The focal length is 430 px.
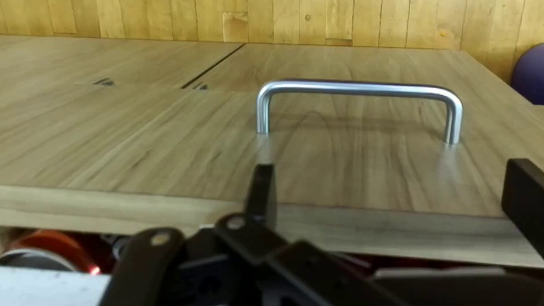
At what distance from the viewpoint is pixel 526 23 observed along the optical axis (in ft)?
2.715

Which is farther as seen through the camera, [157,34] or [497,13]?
[157,34]

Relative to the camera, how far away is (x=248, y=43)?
950mm

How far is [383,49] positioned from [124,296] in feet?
2.757

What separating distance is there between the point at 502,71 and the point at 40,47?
91.2cm

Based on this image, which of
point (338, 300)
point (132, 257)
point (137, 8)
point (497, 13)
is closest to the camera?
point (338, 300)

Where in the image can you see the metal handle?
(359, 89)

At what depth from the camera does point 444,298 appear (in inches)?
3.50

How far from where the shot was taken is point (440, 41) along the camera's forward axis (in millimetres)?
872

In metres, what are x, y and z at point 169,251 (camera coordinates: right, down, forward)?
(-0.025, 0.024, 0.107)

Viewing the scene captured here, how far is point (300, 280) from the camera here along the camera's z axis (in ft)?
0.290

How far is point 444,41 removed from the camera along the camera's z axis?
34.27 inches

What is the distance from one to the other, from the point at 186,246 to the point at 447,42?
0.889 metres

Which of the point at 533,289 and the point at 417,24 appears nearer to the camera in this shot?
the point at 533,289

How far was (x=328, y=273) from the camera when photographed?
0.090 meters

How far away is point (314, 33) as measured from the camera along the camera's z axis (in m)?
0.915

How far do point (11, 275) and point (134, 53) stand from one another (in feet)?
2.146

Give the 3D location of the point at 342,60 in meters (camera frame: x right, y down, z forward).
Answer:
(0.126, -0.165, 0.749)
